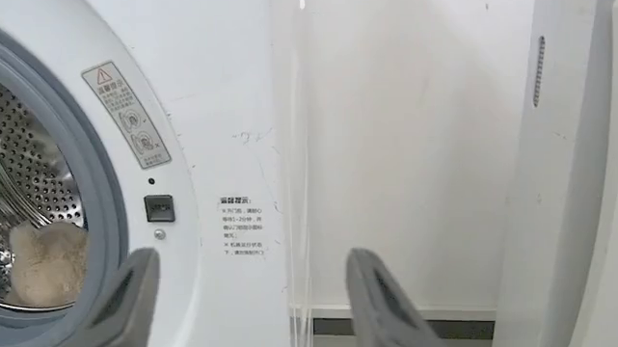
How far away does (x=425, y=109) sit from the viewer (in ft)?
2.74

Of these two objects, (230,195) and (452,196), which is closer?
(230,195)

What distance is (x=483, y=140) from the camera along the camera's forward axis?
33.23 inches

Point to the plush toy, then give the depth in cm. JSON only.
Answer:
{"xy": [48, 262], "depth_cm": 55.1}

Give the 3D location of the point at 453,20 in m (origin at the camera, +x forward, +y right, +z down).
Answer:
(0.797, 0.218, -0.231)

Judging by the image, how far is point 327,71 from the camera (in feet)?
2.71

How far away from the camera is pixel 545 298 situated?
0.59m

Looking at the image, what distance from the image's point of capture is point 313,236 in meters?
0.91

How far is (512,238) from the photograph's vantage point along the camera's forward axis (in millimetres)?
698

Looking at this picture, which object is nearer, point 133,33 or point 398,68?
point 133,33

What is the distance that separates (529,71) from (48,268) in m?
0.65

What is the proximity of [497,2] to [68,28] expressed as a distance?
2.163 feet

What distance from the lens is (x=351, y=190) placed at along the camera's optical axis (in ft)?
2.90

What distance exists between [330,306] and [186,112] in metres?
0.72

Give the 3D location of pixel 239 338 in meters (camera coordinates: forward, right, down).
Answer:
(0.370, -0.055, 0.134)

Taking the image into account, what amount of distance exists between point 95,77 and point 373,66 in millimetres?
558

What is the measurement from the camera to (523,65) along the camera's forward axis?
81.1cm

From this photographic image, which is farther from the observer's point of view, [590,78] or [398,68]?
[398,68]
